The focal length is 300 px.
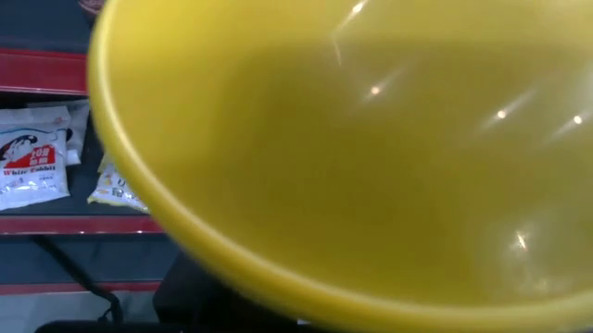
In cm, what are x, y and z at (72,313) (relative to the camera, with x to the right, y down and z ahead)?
(-70.6, 46.9, 96.4)

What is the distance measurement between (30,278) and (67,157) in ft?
1.804

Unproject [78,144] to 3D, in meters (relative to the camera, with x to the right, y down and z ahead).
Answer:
(-0.482, -0.049, 0.673)

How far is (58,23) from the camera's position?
0.297 metres

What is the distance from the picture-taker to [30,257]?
0.934 metres

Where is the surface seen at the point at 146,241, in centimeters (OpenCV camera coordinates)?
(-48.2, 24.7, 99.0)

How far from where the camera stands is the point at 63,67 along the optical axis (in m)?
0.287

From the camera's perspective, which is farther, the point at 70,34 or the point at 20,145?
the point at 20,145

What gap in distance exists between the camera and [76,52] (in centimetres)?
28.4

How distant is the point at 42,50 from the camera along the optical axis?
0.280 m

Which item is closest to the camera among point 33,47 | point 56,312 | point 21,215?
point 33,47

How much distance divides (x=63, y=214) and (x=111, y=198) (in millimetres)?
98

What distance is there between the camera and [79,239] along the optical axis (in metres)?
0.971

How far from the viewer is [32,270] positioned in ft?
3.028

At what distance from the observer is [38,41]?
0.280m

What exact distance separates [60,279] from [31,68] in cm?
90.3

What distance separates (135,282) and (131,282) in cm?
1.3

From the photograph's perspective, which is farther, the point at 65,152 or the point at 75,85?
the point at 65,152

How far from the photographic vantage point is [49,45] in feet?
0.922

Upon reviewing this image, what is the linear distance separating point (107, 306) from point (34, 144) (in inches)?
24.30

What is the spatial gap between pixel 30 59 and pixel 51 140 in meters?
0.451

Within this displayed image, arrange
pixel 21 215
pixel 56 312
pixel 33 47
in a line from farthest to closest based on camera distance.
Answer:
pixel 56 312, pixel 21 215, pixel 33 47

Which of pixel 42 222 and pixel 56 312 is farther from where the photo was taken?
pixel 56 312
